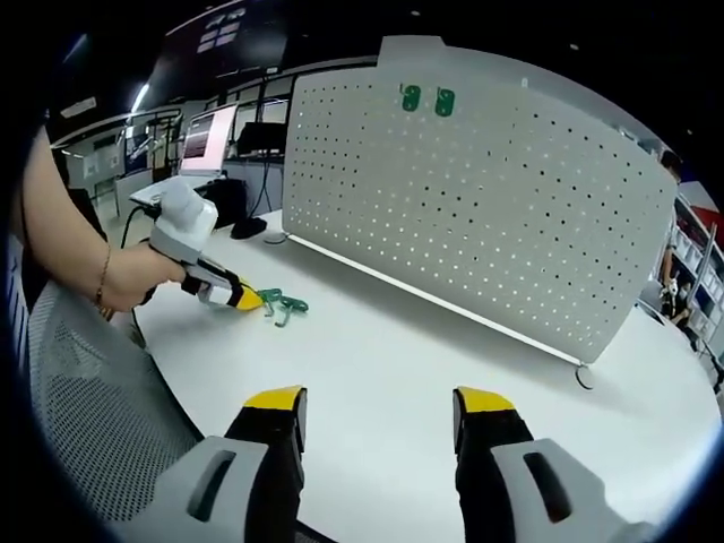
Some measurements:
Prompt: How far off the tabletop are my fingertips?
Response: The drop is 115 mm.

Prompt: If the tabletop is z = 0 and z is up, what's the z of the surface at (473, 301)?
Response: It's 32 mm up.

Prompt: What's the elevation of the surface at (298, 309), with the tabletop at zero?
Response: Its height is 0 mm.

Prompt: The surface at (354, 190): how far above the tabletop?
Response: It's 145 mm up.

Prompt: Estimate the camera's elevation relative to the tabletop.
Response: It's 225 mm up.

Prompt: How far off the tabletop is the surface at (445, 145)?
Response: It's 250 mm up.

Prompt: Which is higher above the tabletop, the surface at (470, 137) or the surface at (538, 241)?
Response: The surface at (470, 137) is higher.

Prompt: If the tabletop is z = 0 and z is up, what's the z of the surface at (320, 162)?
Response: It's 186 mm up.

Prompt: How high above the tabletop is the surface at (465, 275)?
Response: Its height is 68 mm.

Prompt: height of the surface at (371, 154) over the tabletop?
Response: Its height is 215 mm.

